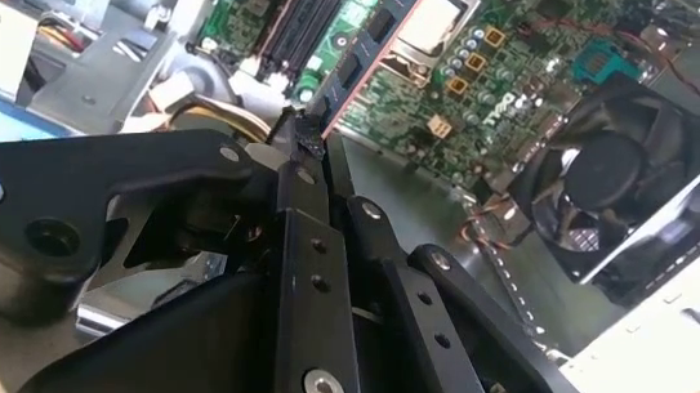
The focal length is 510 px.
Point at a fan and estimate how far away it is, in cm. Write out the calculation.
Position in the image: (627, 151)
Endpoints: (538, 230), (674, 107)
Span in the image = sqrt((674 - 538)^2 + (230 - 107)^2) = 183 px
True span: about 9.1 cm
Distance from the camera = focal length * true span / span in the image = 510 * 9.1 / 183 = 25.4 cm
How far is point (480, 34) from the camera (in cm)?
32.0
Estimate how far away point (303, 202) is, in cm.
11.1
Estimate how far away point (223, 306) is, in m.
0.08
